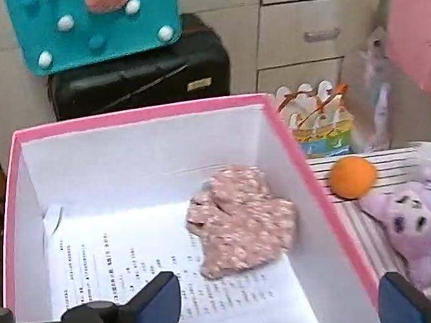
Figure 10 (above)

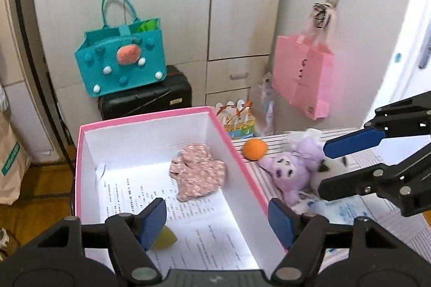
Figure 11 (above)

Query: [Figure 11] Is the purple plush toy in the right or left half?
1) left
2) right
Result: 2)
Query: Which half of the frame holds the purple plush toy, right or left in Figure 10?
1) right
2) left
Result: 1)
